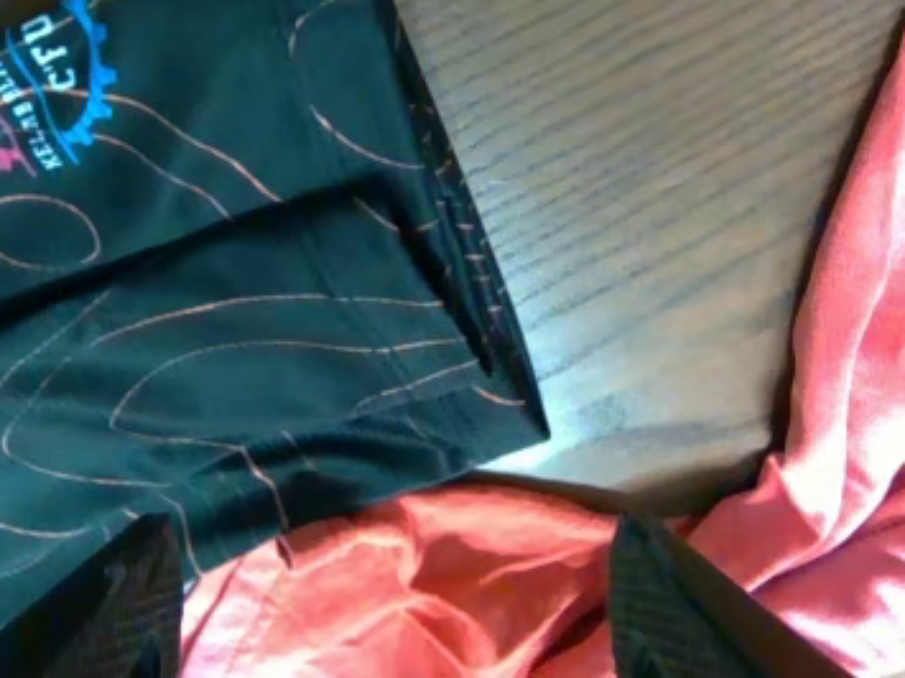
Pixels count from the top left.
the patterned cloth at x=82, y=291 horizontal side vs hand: Left
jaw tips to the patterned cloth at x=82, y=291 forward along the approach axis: 9 centimeters
